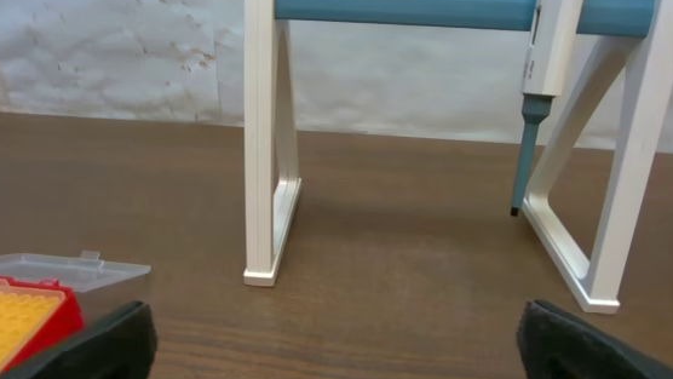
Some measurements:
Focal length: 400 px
| distance camera to the spot at (15, 248) | 372 mm |
| spatial distance the spot at (528, 257) to the spot at (74, 225) | 459 mm |
| camera depth of the spot at (170, 334) | 297 mm |
| camera-to-spot at (154, 127) distance | 628 mm |
| 3D dist the spot at (233, 11) to the spot at (15, 248) | 400 mm |
| distance from camera to the spot at (517, 224) | 436 mm |
